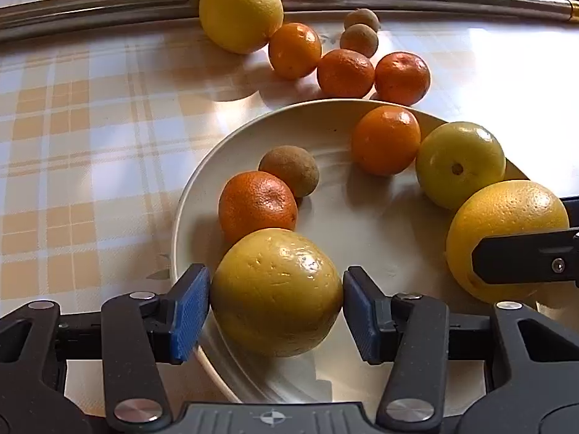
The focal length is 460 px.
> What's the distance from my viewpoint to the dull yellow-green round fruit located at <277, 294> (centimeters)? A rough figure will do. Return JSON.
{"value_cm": 13}
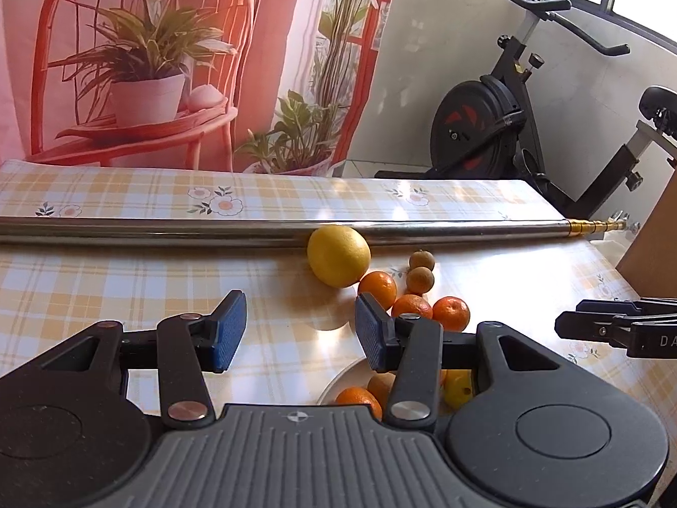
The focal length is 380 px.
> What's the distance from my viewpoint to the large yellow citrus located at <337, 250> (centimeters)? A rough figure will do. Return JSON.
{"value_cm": 33}
